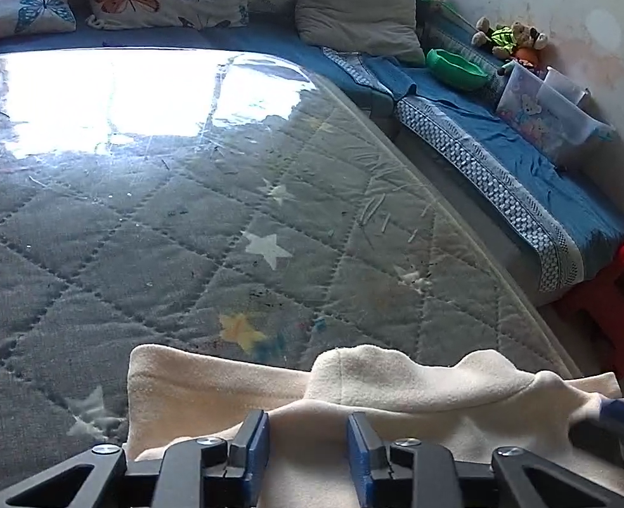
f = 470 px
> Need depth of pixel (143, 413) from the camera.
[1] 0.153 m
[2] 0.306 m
1
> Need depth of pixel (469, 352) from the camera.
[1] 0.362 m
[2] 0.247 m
2
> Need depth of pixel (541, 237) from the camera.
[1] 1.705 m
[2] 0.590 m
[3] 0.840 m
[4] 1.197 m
4
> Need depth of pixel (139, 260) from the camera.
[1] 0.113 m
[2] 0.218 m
2
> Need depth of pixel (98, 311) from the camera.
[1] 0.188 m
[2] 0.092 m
1
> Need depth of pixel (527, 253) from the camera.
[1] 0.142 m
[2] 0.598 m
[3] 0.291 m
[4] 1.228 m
4
